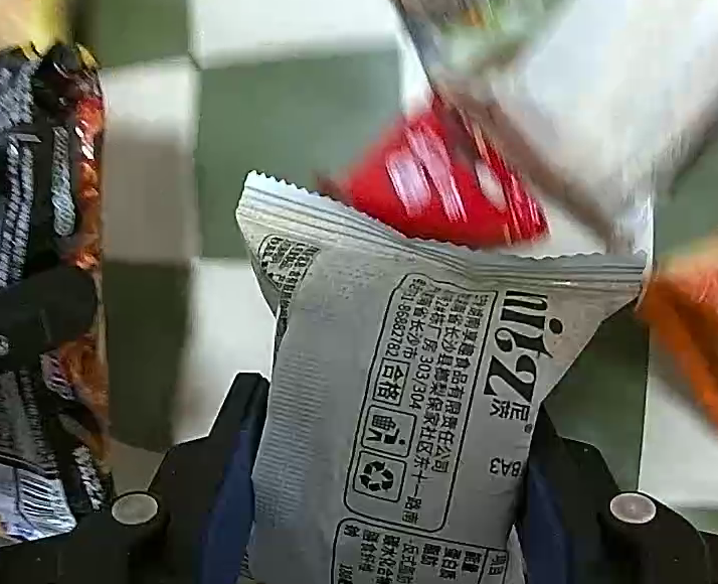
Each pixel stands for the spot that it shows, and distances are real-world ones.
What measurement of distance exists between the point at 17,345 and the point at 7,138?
0.155ft

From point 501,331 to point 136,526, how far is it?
0.06 meters

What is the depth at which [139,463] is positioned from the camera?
0.668 ft

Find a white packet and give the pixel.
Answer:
(668, 48)

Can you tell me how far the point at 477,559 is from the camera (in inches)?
3.85

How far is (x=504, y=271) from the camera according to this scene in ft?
0.36

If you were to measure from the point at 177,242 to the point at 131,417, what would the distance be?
0.06 metres

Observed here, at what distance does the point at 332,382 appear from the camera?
10.6cm

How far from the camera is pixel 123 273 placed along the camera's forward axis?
20.3cm

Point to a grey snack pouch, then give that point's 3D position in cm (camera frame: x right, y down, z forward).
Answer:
(420, 403), at (1.0, 1.8, 10.1)

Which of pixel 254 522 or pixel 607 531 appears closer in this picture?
pixel 607 531

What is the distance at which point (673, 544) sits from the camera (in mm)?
68

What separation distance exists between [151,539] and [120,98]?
0.17 m

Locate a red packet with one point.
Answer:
(436, 179)

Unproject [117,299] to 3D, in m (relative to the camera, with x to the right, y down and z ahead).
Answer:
(-0.084, 0.004, 0.203)

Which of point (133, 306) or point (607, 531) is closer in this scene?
point (607, 531)

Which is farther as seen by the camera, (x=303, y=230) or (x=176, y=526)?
(x=303, y=230)

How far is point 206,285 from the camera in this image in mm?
191

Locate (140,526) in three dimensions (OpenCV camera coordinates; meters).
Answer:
(-0.030, 0.032, 0.077)

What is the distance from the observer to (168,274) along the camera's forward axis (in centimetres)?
19.6
